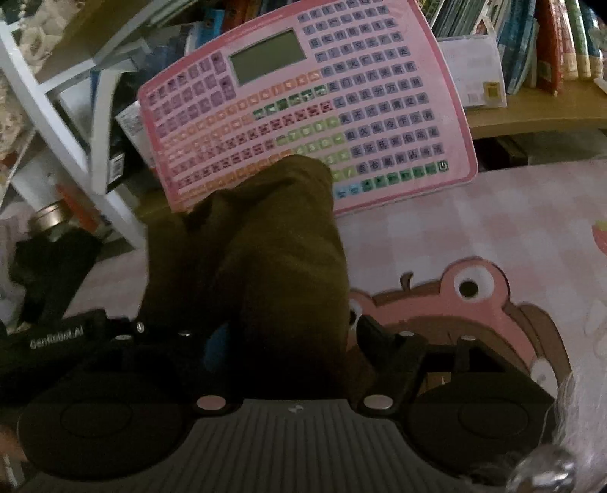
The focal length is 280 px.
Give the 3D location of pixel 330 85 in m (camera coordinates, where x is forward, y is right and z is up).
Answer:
(0.217, 0.032, 0.146)

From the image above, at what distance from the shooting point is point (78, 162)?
295 millimetres

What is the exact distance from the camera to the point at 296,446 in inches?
1.74

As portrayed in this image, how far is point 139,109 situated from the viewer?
0.865 ft

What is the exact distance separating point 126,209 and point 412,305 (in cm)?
39.6

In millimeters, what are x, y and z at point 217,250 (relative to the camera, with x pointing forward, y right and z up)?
(174, -48, 1)

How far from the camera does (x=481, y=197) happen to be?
0.667 ft

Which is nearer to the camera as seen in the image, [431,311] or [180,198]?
[431,311]

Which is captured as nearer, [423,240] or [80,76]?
[423,240]

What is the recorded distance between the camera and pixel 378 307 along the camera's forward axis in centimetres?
18.2

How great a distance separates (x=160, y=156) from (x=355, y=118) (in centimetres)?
20.8

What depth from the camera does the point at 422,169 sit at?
0.224 m

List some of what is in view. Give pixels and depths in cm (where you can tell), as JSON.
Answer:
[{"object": "small grey screen", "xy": [267, 57], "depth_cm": 21.7}, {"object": "olive-brown garment", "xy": [250, 247], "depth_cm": 15.9}, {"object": "wooden bookshelf", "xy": [531, 114]}, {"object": "pink cartoon frog", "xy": [467, 300], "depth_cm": 15.6}]

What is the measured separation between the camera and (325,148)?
0.238m

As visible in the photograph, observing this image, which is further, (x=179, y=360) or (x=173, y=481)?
(x=179, y=360)

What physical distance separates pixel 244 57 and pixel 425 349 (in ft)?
0.897

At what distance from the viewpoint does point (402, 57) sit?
0.627ft

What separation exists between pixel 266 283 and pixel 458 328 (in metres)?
0.117
